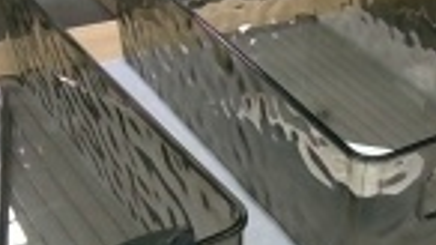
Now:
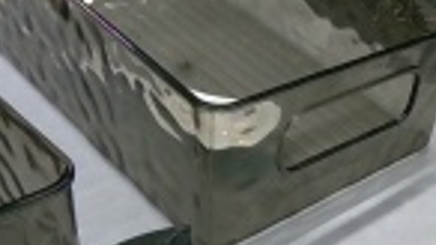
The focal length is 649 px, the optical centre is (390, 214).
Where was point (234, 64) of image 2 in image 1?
[369, 113]
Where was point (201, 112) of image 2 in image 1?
[354, 162]
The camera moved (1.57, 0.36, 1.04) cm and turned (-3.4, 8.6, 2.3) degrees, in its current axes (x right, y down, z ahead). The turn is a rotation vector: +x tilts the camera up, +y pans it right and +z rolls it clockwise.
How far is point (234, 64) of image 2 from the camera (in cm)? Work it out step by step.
Match in image 1: (369, 113)
Lens distortion: small
With the camera's turn undone = (369, 113) rotated by (3.4, -8.6, -2.3) degrees = (264, 74)
Disparity in x = 264 - 234 = 30 px
Pixels from centre = 264 - 390 = -126 px
Depth = (focal length · move right - pixels from centre · move ahead) / disparity = (649 · 1.57 - (-126) · 1.04) / 30 = (1018.93 - (-131.04)) / 30 = 1149.97 / 30 = 38.3 cm
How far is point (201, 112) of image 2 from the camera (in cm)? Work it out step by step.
Match in image 1: (354, 162)
Lens distortion: small
With the camera's turn undone = (354, 162) rotated by (3.4, -8.6, -2.3) degrees = (251, 125)
Disparity in x = 251 - 201 = 50 px
Pixels from centre = 251 - 390 = -139 px
Depth = (focal length · move right - pixels from centre · move ahead) / disparity = (649 · 1.57 - (-139) · 1.04) / 50 = (1018.93 - (-144.56)) / 50 = 1163.49 / 50 = 23.3 cm
